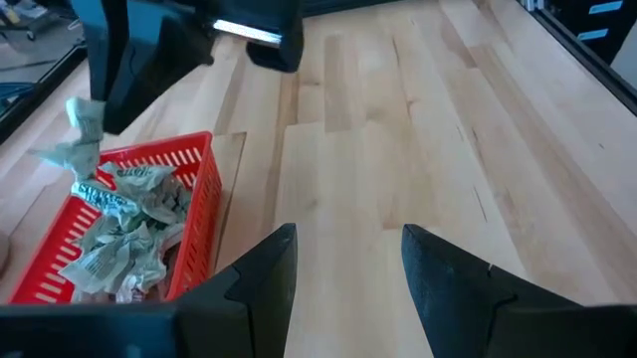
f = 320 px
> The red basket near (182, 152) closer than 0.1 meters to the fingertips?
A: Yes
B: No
B: No
